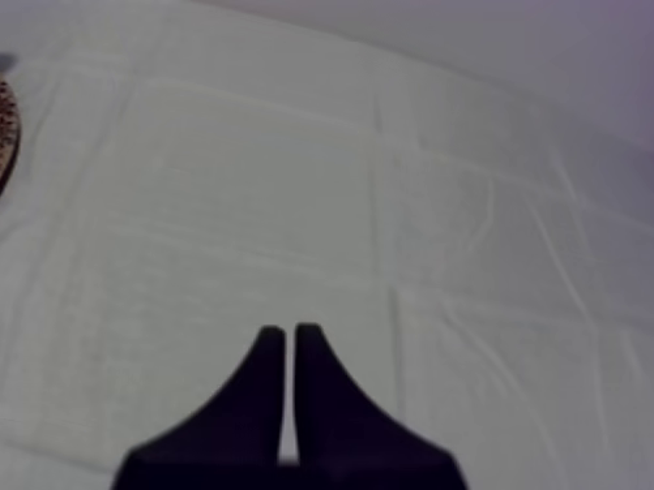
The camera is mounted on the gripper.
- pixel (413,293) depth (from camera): 35.7 cm
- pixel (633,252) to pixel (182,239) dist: 46.2 cm
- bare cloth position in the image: (379,235)
